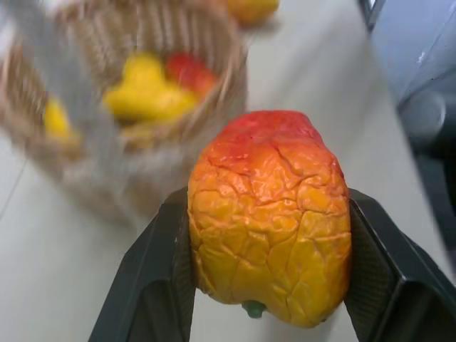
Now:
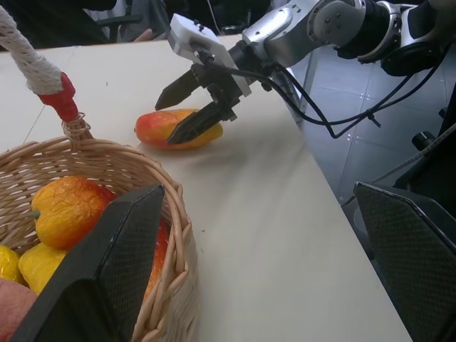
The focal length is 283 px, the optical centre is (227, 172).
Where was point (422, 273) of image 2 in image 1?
on the gripper
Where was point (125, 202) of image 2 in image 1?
on the gripper
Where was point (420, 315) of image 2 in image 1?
on the gripper
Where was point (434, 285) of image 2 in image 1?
on the gripper
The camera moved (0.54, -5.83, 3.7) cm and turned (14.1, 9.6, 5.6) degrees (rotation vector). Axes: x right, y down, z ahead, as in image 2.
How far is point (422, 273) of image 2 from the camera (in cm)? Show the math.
Same point in image 1: it moves with the camera, so can't triangulate
Depth ≈ 6.8 cm
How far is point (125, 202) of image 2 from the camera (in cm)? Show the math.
Same point in image 1: it moves with the camera, so can't triangulate
Depth ≈ 7.6 cm
